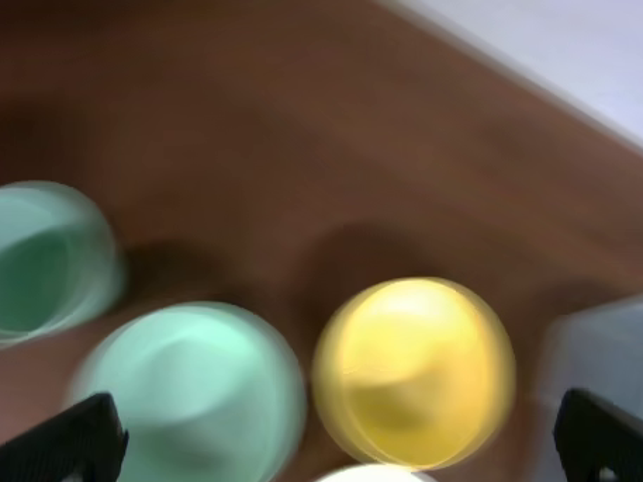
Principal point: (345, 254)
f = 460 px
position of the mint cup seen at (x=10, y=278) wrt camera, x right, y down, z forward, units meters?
(-0.223, 0.017, 0.301)
